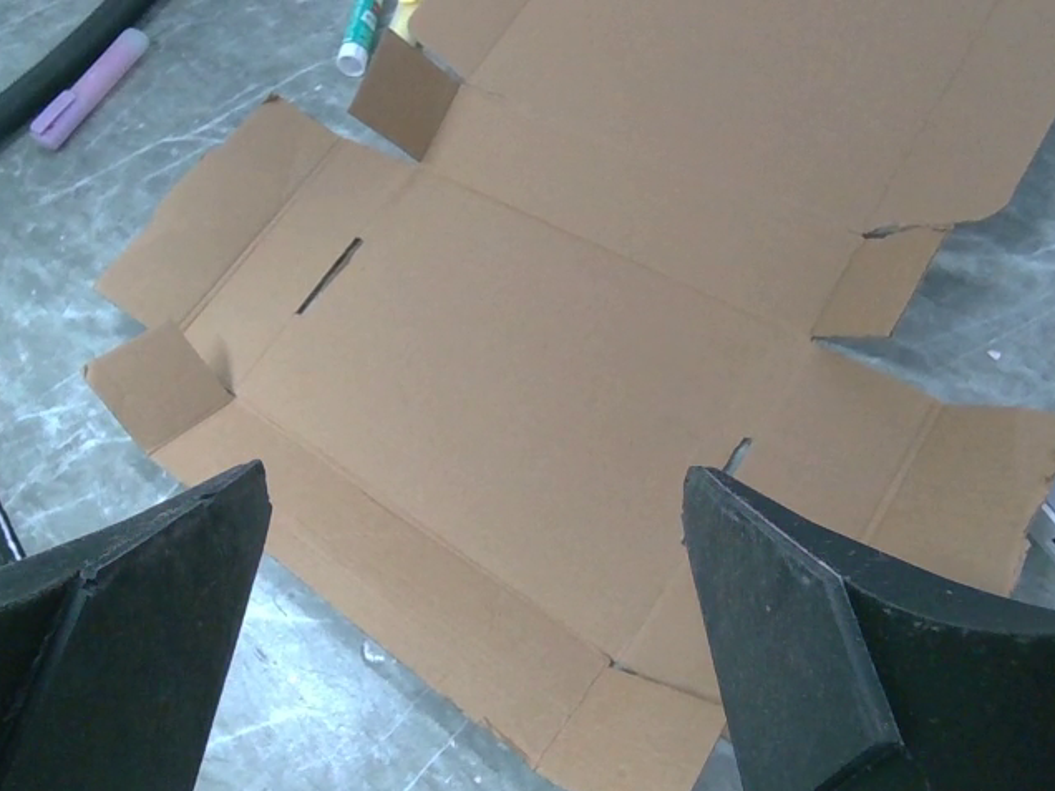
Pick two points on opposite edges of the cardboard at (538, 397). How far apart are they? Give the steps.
Physical span ≈ 41.1 cm
Edges: (102, 397), (929, 397)
Apparent span = 929 − 102 = 827 px
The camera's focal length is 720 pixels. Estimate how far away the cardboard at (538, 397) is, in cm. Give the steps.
Distance = focal length × physical span ÷ apparent span = 720 × 41.1 ÷ 827 = 35.8 cm
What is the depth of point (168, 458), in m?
0.380
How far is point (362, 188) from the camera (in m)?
0.456
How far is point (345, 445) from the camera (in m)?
0.387
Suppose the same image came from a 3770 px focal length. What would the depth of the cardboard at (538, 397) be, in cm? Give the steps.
Distance = focal length × physical span ÷ apparent span = 3770 × 41.1 ÷ 827 = 187.4 cm
